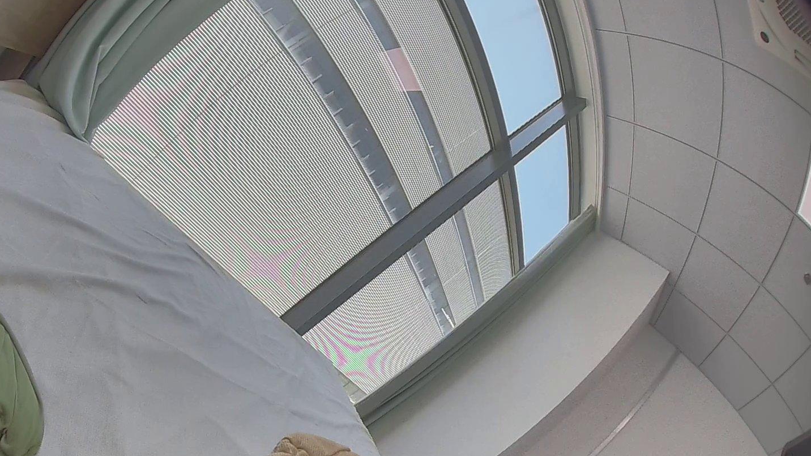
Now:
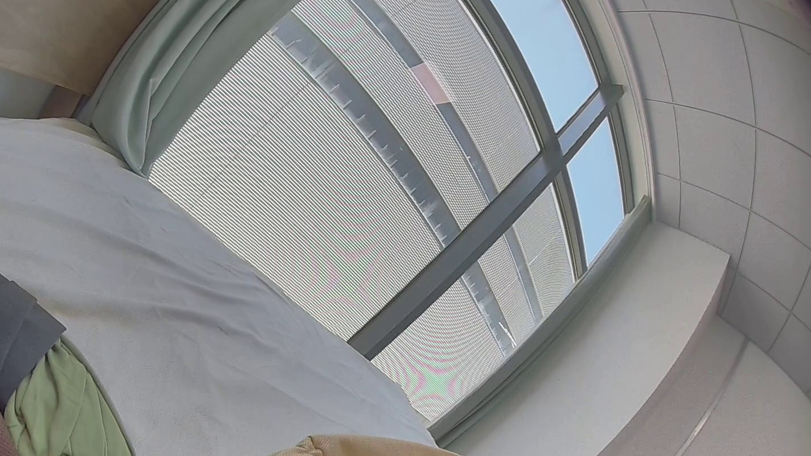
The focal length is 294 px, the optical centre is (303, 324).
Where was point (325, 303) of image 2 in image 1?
[260, 277]
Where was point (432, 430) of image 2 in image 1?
[358, 407]
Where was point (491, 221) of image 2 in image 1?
[434, 209]
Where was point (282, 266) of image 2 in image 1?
[219, 238]
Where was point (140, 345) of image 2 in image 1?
[57, 310]
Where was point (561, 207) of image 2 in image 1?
[504, 204]
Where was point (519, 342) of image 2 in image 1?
[451, 330]
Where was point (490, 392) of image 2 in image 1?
[419, 373]
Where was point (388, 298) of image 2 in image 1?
[324, 276]
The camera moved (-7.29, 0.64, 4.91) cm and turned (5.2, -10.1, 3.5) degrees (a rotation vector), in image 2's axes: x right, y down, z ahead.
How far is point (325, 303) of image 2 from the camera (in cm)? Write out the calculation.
In image 1: (260, 277)
Lens distortion: small
Without the rotation = (260, 277) rotated by (-5.2, 10.1, -3.5) degrees = (310, 306)
Parallax in x = 310 − 325 = -15 px
Pixels from centre = 310 − 303 = 7 px
Depth = (focal length × move right − pixels from centre × move ahead) ÷ parallax = (294 × (-7.29) − 7 × 4.91) ÷ (-15) = (-2143.26 − 34.37) ÷ (-15) = -2177.63 ÷ (-15) = 145.2 cm
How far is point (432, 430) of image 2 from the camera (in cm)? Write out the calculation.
In image 1: (358, 407)
Lens distortion: too large to triangulate
Depth ≈ 189.1 cm
